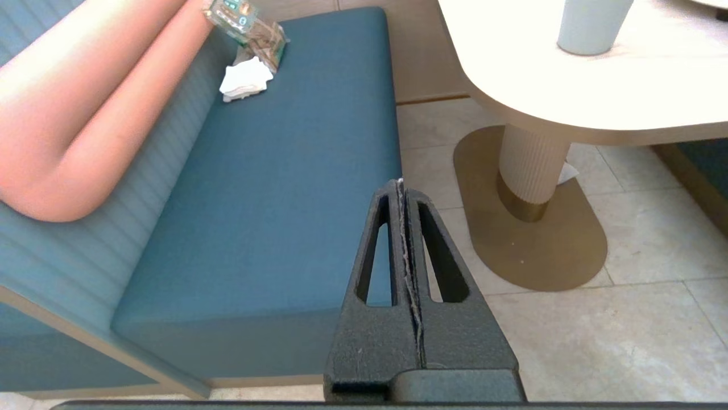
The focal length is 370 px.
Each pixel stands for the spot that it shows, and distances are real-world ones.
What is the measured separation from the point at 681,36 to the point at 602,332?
0.763 meters

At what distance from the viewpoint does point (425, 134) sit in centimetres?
152.2

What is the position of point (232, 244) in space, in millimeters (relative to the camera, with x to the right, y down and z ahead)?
(-246, 67, 692)

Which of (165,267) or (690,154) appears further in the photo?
(690,154)

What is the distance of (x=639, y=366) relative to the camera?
2.859ft

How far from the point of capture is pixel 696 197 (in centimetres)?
113.9

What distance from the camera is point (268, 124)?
3.057ft

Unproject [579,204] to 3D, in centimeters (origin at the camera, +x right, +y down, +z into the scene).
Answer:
(69.9, -1.4, 119.0)

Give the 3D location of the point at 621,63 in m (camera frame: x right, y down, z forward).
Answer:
(0.288, -0.161, 0.407)

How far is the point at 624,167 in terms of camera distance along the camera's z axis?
1267 millimetres

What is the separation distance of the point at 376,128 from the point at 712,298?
38.49 inches

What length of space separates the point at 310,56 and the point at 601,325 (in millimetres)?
1111

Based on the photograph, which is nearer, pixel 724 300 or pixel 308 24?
pixel 724 300

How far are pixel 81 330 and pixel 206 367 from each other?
0.270 metres

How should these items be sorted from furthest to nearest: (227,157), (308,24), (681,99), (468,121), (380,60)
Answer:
(468,121), (308,24), (380,60), (227,157), (681,99)

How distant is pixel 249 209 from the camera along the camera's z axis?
744 mm

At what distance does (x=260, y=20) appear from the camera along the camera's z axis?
1.117m

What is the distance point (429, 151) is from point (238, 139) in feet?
2.571

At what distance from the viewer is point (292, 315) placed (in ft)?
1.941

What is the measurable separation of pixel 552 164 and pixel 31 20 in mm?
1139

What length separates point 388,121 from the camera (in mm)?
878

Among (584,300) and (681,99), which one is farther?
(584,300)

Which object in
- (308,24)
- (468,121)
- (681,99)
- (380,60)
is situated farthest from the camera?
(468,121)
